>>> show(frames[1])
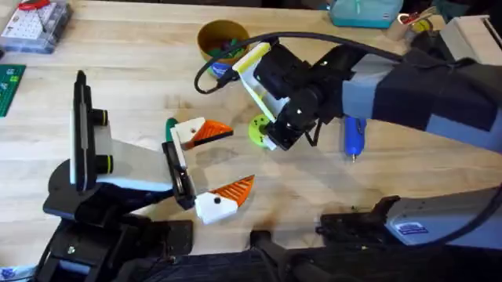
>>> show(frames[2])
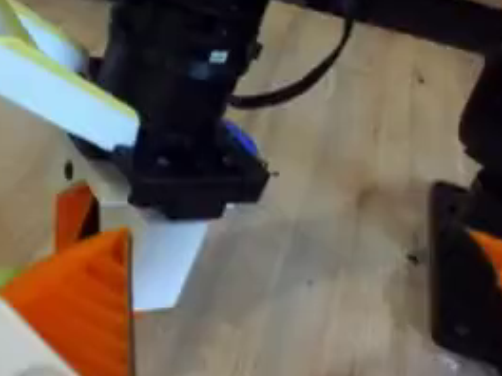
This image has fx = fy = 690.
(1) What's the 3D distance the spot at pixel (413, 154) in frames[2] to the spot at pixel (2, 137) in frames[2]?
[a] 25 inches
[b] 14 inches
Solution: [b]
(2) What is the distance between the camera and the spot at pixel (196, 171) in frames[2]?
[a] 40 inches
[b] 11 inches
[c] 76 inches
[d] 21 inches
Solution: [b]
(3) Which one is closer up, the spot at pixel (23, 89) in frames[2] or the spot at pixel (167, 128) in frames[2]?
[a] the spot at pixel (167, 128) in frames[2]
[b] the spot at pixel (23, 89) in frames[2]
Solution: [b]
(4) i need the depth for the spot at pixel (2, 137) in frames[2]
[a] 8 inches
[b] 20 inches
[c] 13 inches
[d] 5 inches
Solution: [b]
